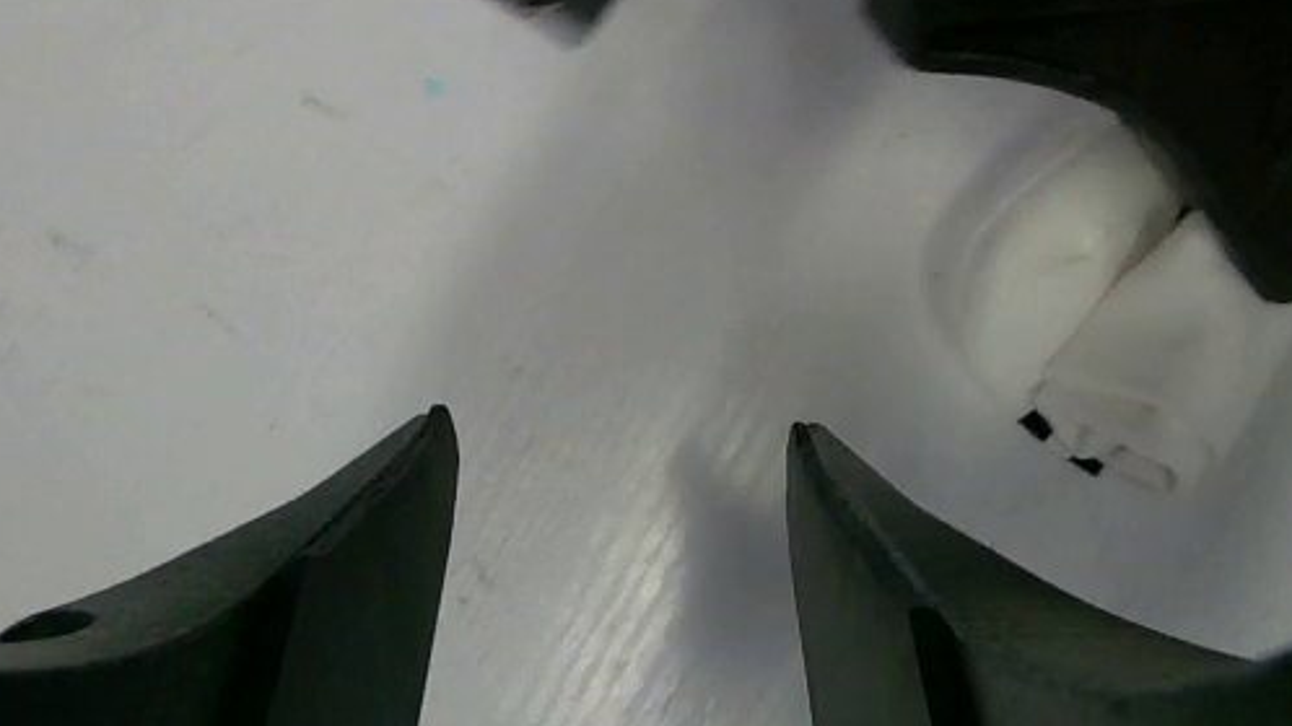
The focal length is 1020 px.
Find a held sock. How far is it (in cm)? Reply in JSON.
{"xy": [1093, 317], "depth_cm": 22.7}
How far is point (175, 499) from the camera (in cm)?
27.0
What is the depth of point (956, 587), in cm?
8.6
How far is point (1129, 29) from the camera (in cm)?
14.0
